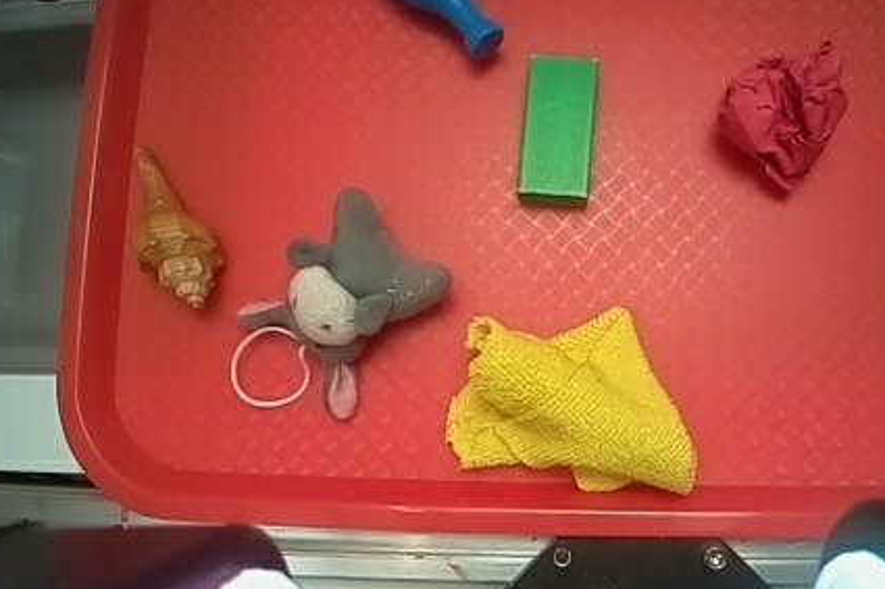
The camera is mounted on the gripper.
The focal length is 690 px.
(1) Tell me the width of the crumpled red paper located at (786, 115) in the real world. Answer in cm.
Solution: 5.1 centimeters
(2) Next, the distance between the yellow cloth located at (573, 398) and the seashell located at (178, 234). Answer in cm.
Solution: 17.3 centimeters
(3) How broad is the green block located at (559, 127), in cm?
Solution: 3.0 centimeters
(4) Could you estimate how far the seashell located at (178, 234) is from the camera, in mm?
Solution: 274 millimeters
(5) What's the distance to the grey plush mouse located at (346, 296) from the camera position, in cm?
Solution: 26.2 centimeters
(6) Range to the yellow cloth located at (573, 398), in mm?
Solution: 250 millimeters
